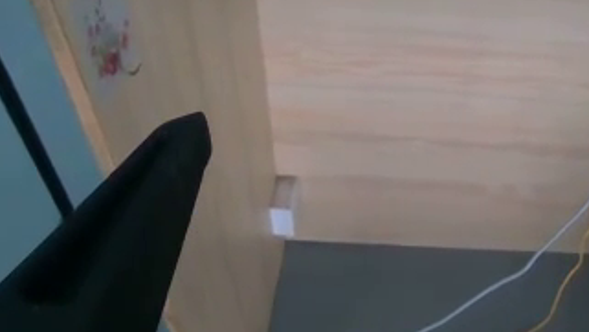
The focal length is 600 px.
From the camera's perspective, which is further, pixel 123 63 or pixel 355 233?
pixel 355 233

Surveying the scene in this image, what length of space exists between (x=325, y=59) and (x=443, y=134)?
25.8 cm

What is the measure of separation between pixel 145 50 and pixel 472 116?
0.665 metres

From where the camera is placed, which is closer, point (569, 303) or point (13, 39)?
point (569, 303)

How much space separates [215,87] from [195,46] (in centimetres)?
8.8

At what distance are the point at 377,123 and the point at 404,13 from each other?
22.9 cm

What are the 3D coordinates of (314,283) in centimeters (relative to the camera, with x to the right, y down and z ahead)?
(4.8, 24.2, 127.4)

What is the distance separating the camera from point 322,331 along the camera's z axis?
1207mm

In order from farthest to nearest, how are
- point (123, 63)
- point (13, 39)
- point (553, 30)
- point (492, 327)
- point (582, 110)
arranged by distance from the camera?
point (13, 39)
point (492, 327)
point (582, 110)
point (553, 30)
point (123, 63)

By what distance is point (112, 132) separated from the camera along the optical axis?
0.463m

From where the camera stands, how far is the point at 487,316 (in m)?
1.191

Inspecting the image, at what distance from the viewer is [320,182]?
1.200 meters

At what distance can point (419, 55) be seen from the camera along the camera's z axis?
0.947 metres

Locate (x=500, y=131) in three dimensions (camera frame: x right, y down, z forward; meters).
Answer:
(0.365, -0.060, 1.042)

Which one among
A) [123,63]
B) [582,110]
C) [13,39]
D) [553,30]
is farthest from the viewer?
[13,39]

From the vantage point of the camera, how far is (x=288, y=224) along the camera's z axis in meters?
1.160

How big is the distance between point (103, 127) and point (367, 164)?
29.34 inches

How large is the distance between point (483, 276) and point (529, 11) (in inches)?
23.79

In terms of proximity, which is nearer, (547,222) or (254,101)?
(254,101)

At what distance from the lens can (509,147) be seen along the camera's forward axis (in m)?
1.070

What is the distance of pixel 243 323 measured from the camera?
3.195ft

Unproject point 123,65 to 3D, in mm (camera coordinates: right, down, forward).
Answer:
(-119, -72, 471)

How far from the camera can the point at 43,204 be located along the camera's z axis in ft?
4.748
